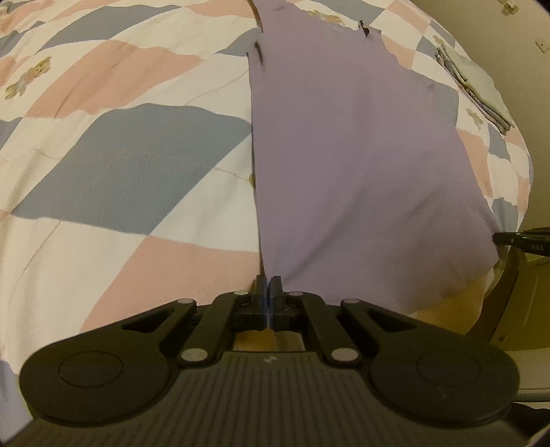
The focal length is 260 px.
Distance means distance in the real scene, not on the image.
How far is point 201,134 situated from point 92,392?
195mm

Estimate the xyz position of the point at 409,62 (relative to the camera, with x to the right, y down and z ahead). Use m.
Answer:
(0.276, -0.314, 0.380)

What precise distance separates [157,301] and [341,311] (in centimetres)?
11.0

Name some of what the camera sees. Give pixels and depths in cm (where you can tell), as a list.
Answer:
- pale wall (516, 37)
- patchwork bed cover (131, 164): 17.1 cm

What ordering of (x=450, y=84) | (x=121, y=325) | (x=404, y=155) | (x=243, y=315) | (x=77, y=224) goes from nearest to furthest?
(x=121, y=325)
(x=243, y=315)
(x=77, y=224)
(x=404, y=155)
(x=450, y=84)

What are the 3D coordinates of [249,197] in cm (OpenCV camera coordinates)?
(-1.6, -1.7, 19.2)

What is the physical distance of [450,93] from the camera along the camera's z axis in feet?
1.223

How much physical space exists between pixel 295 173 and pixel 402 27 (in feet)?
1.869

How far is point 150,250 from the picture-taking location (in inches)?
5.92

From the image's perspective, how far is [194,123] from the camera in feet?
0.656

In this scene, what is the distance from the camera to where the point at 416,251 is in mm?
224

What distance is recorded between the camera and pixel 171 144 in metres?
0.186

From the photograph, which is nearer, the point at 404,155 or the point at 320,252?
the point at 320,252

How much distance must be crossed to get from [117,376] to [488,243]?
0.417m

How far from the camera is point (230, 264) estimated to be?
0.170 meters

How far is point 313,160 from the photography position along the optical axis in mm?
221

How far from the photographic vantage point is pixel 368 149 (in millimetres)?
239

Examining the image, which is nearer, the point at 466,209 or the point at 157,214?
the point at 157,214
